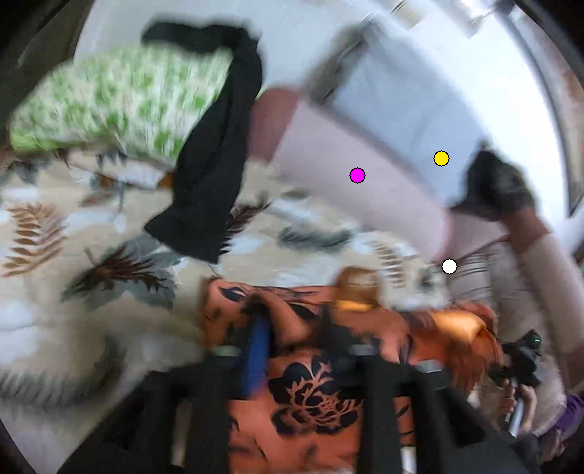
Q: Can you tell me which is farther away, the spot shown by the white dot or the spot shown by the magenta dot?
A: the spot shown by the white dot
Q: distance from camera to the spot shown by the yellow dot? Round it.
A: approximately 57 cm
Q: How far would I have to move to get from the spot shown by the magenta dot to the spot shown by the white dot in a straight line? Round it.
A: approximately 53 cm
